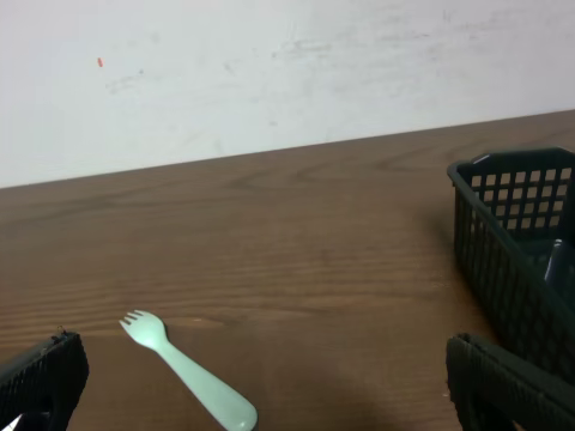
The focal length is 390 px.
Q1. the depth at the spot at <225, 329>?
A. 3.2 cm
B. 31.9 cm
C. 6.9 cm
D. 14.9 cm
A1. B

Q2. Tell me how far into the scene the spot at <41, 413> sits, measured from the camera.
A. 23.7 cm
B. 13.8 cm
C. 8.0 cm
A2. C

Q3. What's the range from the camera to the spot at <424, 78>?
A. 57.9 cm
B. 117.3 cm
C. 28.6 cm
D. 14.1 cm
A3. A

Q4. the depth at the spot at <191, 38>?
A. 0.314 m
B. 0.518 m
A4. B

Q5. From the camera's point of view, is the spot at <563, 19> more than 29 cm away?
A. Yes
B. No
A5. A

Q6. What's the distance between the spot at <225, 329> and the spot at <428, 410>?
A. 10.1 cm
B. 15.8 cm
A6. B

